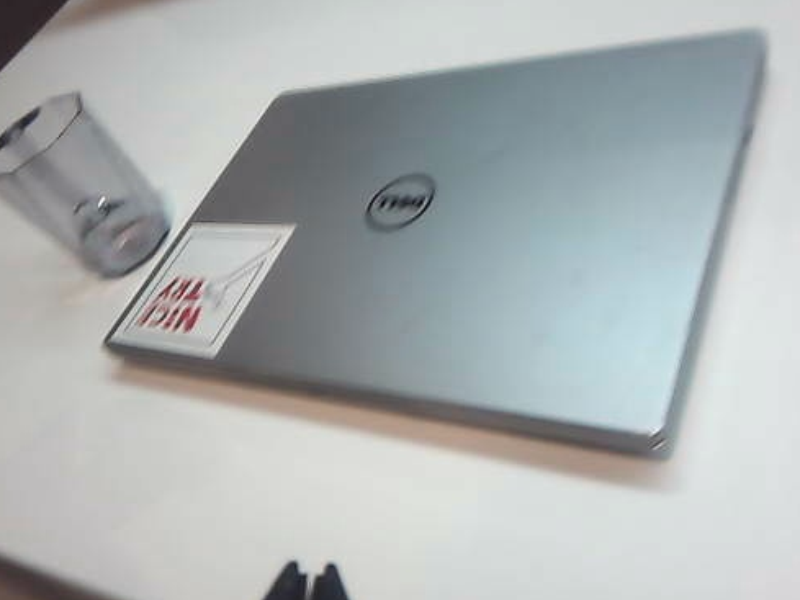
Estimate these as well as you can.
> The cup at pixel (62, 172) stays where it is. Does the silver laptop at pixel (476, 246) need to be moved left or right to reach it?
left
> Is the cup at pixel (62, 172) wider than what fits between fingers that open to 13 centimeters?
no
